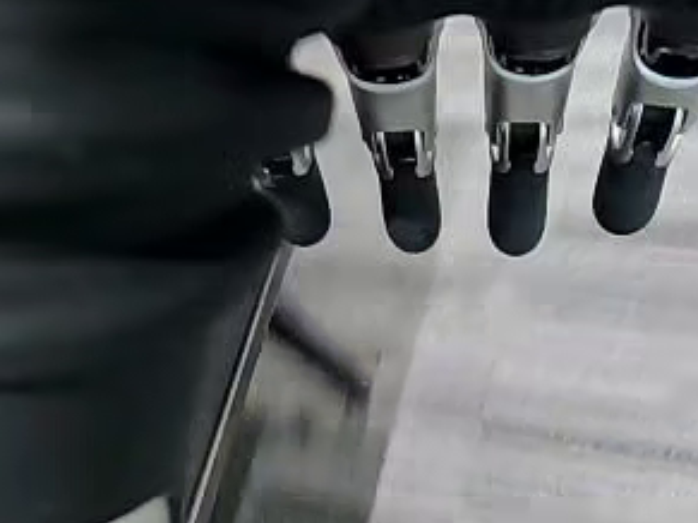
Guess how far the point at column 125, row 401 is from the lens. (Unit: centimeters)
About 6.5 centimeters
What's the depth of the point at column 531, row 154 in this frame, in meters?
About 0.170 meters
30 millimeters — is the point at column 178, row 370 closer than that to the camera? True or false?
False
